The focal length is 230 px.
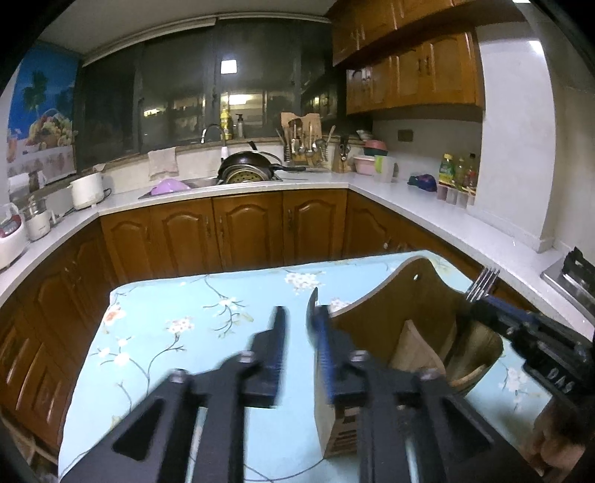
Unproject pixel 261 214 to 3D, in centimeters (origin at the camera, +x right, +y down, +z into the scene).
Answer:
(-18.1, -17.2, 104.5)

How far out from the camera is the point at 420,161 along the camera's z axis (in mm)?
1224

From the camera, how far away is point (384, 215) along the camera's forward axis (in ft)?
2.957

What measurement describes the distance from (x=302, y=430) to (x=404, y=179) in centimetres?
152.6

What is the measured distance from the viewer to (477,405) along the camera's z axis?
19.5 cm

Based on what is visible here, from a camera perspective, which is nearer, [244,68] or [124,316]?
[124,316]

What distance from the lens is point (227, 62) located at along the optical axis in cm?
122.7

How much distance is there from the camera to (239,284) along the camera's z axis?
1.477 ft

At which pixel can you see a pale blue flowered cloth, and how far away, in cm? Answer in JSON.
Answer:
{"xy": [186, 334], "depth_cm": 32.4}

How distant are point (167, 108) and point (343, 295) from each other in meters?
1.782

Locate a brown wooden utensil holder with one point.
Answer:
[416, 297]

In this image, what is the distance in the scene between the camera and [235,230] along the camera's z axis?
41.33 inches

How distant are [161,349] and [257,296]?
0.647 feet

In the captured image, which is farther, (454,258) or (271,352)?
(454,258)

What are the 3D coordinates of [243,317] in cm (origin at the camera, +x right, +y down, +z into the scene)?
(-9.5, 10.6, 36.9)

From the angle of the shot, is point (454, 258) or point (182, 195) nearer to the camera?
point (454, 258)

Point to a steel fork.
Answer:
(483, 283)

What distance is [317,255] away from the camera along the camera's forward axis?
3.881ft

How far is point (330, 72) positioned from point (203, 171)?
1.186 meters

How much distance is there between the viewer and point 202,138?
1398 mm
